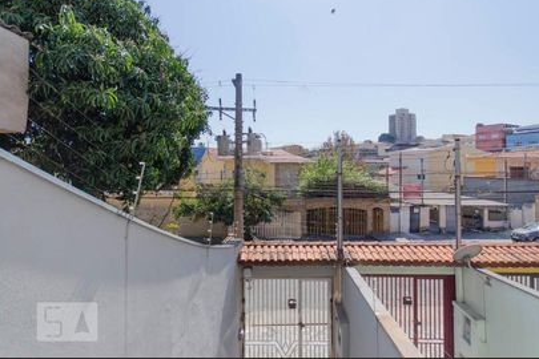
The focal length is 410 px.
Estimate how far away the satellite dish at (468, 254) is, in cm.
524.0
